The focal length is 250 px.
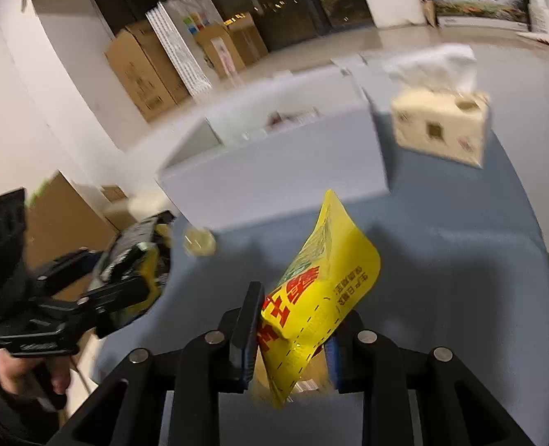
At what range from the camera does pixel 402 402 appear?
46 millimetres

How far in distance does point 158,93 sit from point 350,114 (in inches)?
33.74

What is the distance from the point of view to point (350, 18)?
67.8cm

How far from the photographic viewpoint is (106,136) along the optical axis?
0.802 metres

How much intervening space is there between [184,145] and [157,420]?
40.6 cm

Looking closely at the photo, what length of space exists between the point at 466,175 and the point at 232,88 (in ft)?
1.676

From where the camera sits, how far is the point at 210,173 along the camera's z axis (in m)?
0.296

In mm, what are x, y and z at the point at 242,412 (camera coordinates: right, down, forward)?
(-31, 167, 178)

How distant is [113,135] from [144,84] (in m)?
0.229

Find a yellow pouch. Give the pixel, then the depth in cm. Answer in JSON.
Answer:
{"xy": [322, 289], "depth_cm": 8.5}

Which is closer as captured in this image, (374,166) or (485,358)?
(485,358)

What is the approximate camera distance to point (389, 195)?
28.0cm

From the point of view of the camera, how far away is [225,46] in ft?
2.317

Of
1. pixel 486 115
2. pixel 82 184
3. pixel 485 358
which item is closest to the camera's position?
pixel 485 358

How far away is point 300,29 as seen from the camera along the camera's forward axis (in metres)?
0.780

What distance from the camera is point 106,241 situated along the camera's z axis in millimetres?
834

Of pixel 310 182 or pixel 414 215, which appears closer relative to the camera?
pixel 414 215

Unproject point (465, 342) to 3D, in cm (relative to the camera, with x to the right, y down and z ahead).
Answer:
(14.6, 9.3, 13.8)
